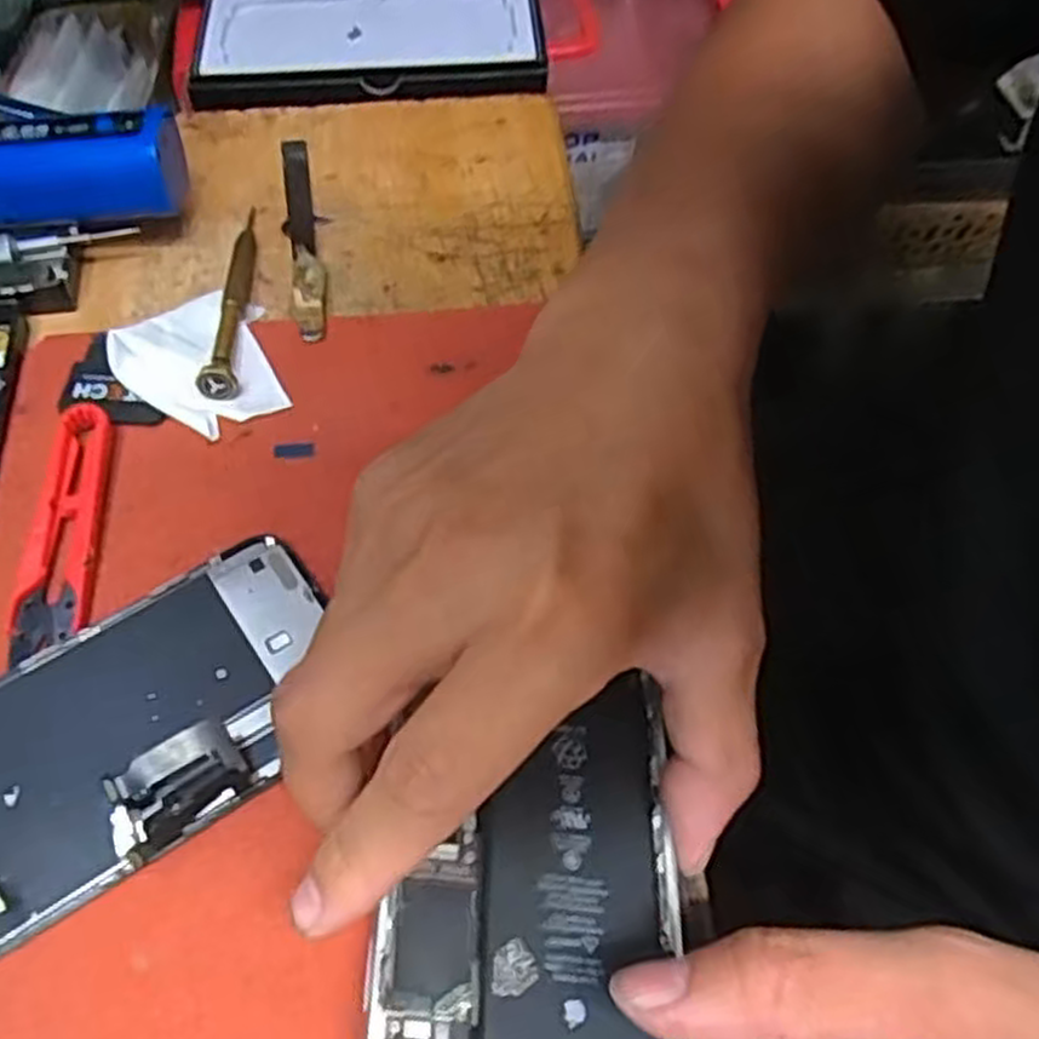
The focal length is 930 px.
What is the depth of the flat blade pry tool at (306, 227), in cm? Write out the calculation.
Opposite edges: (294, 139), (314, 342)
Physical size across the line of sight ~ 8.4 cm
Size in pixels = sqrt((314 - 294)**2 + (342 - 139)**2) = 204 px
Depth = focal length * physical size / size in pixels = 930 * 8.4 / 204 = 38.3 cm
